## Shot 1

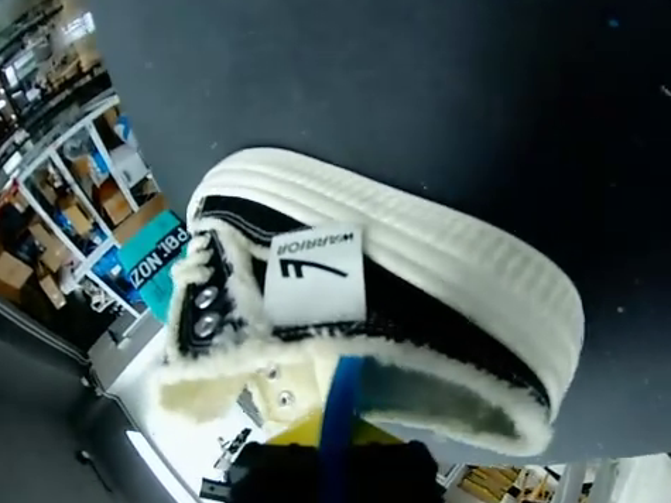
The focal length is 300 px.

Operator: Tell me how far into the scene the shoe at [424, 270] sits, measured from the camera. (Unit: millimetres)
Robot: About 99 mm.
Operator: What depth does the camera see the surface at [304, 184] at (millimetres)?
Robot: It's roughly 136 mm from the lens.
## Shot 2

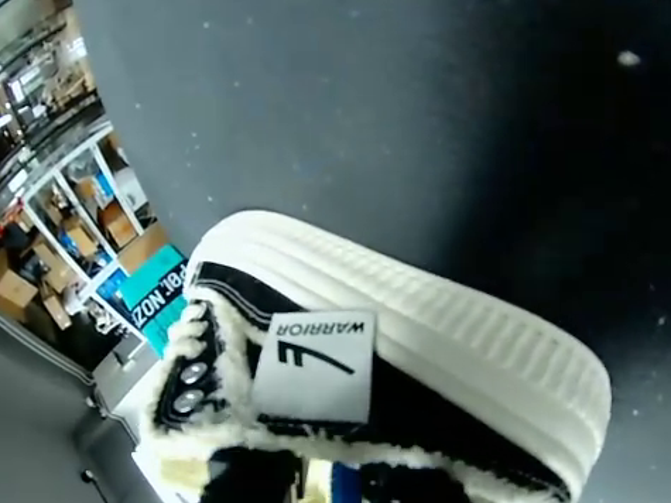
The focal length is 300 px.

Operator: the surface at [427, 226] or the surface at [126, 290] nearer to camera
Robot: It looks like the surface at [427, 226] is nearer.
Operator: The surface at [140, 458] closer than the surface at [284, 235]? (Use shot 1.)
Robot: no
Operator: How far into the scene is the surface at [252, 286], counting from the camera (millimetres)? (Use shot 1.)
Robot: Its depth is about 114 mm.
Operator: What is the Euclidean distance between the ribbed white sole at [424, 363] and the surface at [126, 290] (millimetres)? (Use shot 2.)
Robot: Roughly 581 mm.
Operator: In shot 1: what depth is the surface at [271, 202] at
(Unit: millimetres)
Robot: Close to 138 mm.
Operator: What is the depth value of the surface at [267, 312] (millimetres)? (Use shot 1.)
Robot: About 104 mm from the camera.
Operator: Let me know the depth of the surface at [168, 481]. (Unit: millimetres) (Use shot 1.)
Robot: Roughly 2274 mm from the viewpoint.
